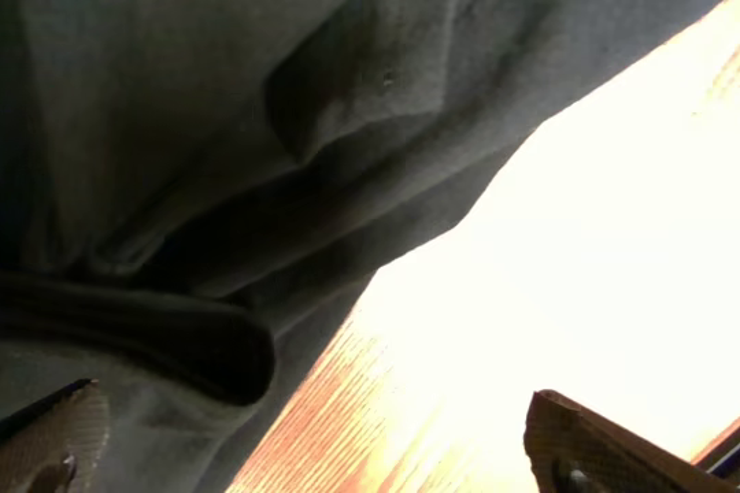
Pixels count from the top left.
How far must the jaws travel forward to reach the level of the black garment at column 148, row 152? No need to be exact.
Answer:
Around 3 centimetres.
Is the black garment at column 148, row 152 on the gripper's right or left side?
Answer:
Left.
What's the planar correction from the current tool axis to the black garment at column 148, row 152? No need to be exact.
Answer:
Left 4 centimetres, up 5 centimetres.
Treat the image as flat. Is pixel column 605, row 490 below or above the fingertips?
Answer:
Below.
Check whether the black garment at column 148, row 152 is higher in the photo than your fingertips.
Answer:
Yes.
